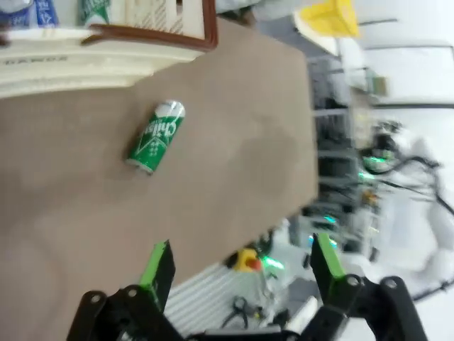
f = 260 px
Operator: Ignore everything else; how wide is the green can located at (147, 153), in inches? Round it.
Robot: 2 inches
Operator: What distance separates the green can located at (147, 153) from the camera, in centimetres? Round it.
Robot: Depth: 40 centimetres.
